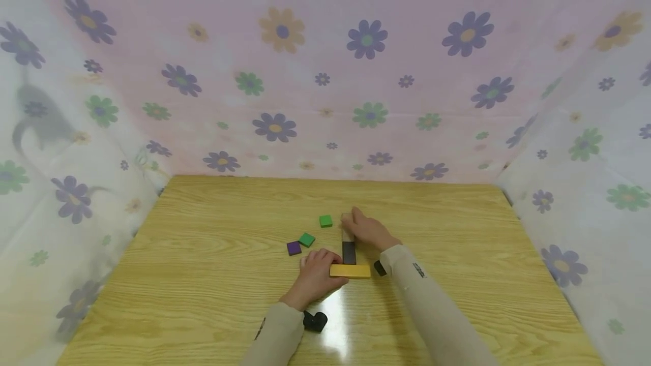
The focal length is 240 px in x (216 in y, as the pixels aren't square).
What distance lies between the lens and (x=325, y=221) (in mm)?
625

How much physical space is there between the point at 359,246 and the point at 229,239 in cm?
32.2

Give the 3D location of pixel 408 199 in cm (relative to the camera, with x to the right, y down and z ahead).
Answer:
(25.4, 5.1, 68.6)

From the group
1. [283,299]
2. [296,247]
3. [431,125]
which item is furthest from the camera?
[296,247]

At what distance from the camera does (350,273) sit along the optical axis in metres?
0.523

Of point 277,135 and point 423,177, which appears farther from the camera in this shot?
point 423,177

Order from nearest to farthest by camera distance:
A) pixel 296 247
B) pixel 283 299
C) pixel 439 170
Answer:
pixel 283 299 < pixel 296 247 < pixel 439 170

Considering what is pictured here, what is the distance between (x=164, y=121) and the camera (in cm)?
54.1

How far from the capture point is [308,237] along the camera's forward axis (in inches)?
23.26

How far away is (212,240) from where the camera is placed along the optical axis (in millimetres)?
596

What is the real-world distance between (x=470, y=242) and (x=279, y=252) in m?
0.476

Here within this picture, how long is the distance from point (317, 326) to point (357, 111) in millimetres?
472

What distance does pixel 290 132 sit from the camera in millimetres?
558

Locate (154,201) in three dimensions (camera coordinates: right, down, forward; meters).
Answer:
(-0.458, 0.058, 0.662)

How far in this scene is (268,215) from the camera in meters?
0.635

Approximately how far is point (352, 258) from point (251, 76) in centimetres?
47.1

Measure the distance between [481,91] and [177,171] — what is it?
0.780m

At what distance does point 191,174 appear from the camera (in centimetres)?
71.9

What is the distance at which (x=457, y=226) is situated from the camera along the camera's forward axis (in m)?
0.627

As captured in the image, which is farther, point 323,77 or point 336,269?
point 336,269

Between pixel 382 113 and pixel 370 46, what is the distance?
146 millimetres

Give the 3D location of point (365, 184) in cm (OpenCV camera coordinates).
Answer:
(13.5, 0.4, 71.8)

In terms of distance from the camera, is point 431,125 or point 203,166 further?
point 203,166
